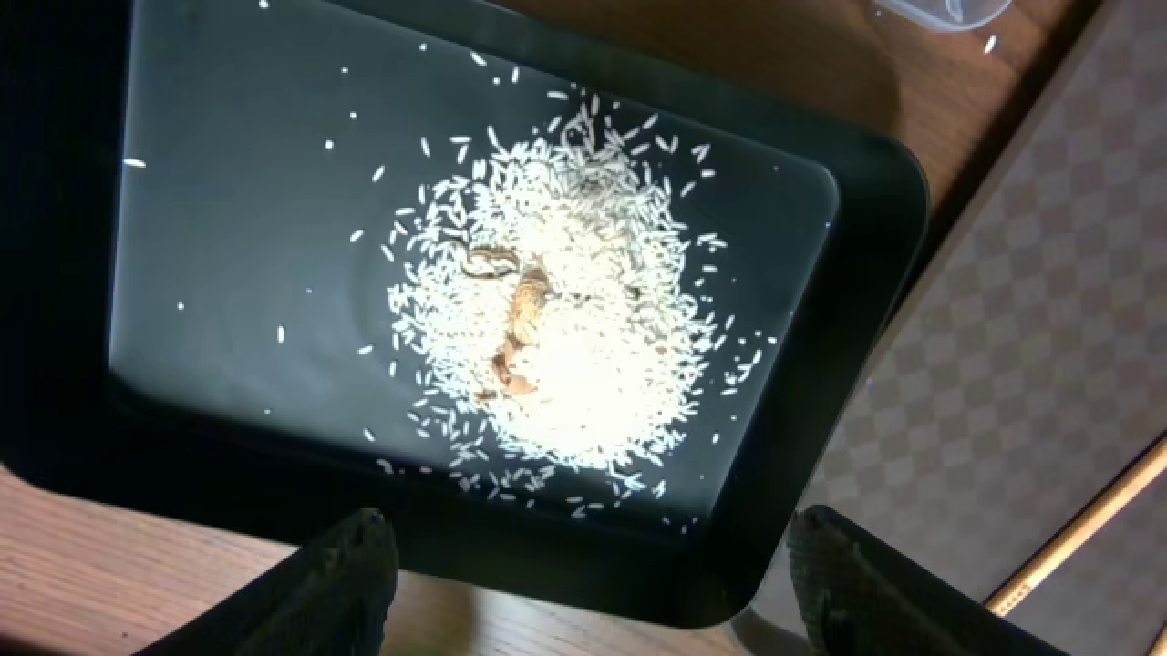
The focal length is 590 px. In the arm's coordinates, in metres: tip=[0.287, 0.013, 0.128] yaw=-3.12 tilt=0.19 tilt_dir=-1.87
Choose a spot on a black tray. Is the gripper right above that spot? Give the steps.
Black tray: at (143, 379)
Spot straight below the gripper: (564, 323)
Gap right in the picture ≈ -0.163 m
Gap up in the picture ≈ -0.024 m
Picture right, in the arm's axes = (cos(yaw), sin(yaw)) = (cos(-3.12), sin(-3.12)) = (-1.000, -0.022)
Picture up, in the arm's axes = (-sin(yaw), cos(yaw)) = (0.022, -1.000)
Move = gap right × picture right + gap up × picture up = -0.163 × (-1.000, -0.022) + (-0.024) × (0.022, -1.000) = (0.162, 0.028) m
New position = tip + move = (0.287, 0.013) + (0.162, 0.028) = (0.449, 0.041) m
Distance to move = √(0.162² + 0.028²) = 0.164 m
Lined up (within 0.02 m)? 0.164 ≥ 0.02, so no
